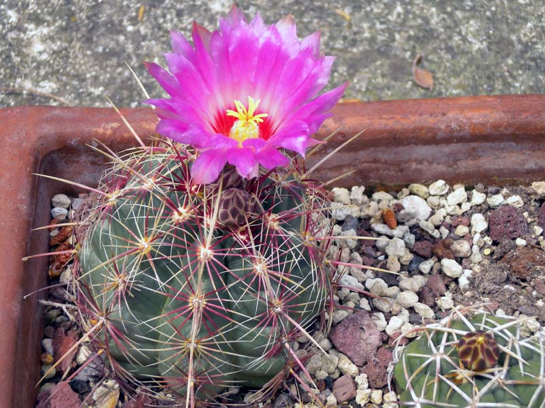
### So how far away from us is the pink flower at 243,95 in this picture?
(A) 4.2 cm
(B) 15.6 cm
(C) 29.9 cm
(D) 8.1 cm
(C)

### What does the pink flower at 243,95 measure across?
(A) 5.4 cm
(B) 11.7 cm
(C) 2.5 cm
(A)

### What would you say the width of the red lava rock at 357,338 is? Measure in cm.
1.6 cm

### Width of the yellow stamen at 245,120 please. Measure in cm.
1.0 cm

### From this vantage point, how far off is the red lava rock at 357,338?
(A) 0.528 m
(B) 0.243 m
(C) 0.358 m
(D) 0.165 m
(C)

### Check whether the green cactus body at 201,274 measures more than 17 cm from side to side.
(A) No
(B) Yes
(A)

